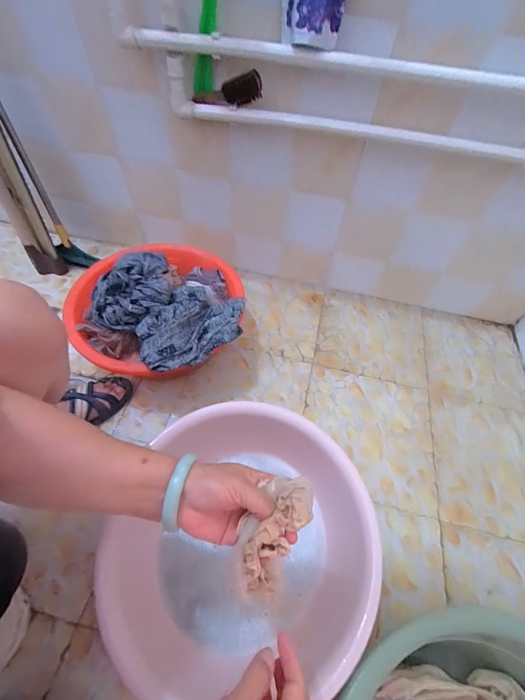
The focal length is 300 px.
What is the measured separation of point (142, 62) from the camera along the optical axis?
518 mm

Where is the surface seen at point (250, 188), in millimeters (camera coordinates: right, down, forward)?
(-28, -390, 736)

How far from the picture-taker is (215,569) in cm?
53.5

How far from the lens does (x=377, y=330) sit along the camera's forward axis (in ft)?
2.79

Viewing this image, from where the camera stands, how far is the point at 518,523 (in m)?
0.58

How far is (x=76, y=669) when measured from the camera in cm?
45.8

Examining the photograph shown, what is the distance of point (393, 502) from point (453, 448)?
7.47 inches

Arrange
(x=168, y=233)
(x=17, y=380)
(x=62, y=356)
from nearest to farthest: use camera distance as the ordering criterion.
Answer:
(x=17, y=380) < (x=62, y=356) < (x=168, y=233)

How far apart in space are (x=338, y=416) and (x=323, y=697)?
0.45 metres

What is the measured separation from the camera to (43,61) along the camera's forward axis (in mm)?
590

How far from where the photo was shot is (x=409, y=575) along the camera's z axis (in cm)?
54.8

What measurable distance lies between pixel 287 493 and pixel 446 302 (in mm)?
799

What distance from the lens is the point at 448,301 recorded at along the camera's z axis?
86.3 centimetres

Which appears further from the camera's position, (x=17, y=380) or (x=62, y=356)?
(x=62, y=356)

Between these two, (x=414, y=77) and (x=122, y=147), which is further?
(x=122, y=147)

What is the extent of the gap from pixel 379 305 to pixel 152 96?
0.73m

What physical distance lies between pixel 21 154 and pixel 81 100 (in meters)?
0.17

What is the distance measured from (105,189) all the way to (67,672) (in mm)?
959

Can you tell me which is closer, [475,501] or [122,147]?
[475,501]

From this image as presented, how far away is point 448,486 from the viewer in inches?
24.59

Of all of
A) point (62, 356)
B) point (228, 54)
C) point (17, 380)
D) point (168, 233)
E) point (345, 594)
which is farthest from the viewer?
point (168, 233)

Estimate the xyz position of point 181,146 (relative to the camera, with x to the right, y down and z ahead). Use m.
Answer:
(-0.177, -0.445, 0.666)

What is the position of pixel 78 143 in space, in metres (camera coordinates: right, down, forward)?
(-0.420, -0.474, 0.697)
